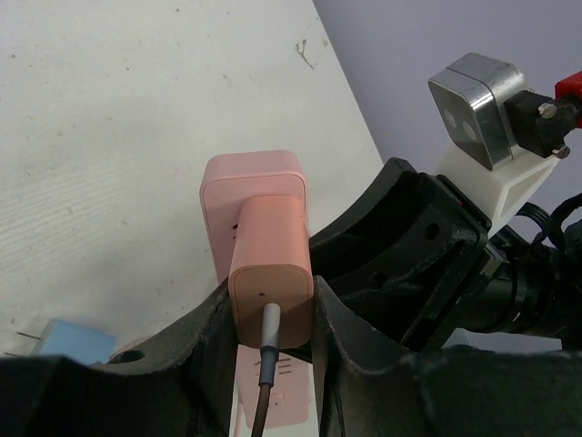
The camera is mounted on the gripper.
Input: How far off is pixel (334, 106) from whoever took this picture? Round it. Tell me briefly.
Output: Close to 56 cm.
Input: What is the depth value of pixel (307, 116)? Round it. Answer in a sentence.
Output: The camera is 51 cm from pixel (307, 116).
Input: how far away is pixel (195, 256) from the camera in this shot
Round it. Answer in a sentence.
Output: Pixel (195, 256) sits about 34 cm away.
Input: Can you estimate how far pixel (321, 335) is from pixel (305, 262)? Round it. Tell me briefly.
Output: Looks like 2 cm.
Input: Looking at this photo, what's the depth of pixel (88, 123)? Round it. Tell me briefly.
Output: 29 cm.
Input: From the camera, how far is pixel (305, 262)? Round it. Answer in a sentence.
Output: It's about 12 cm away.
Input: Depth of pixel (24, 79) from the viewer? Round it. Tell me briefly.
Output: Close to 27 cm.
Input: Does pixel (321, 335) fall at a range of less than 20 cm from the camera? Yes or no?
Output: Yes
